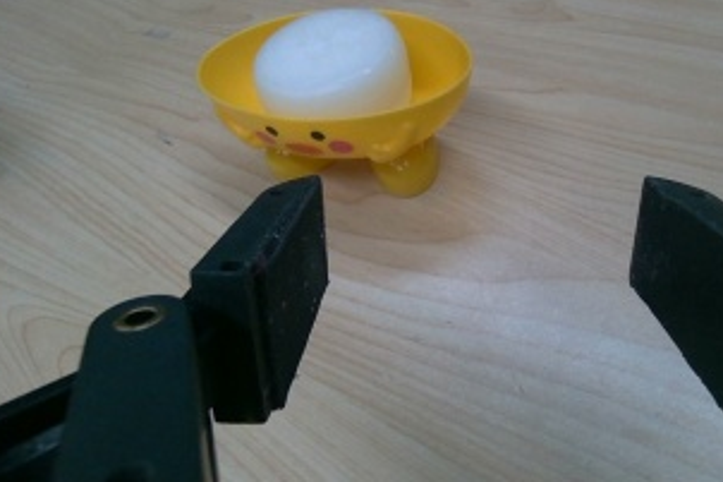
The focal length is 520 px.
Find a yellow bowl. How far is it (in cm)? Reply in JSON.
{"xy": [386, 137], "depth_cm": 20.4}
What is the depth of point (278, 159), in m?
0.25
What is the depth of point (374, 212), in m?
0.24
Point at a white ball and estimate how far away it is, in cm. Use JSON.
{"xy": [331, 61], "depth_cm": 20.6}
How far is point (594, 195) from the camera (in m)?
0.23
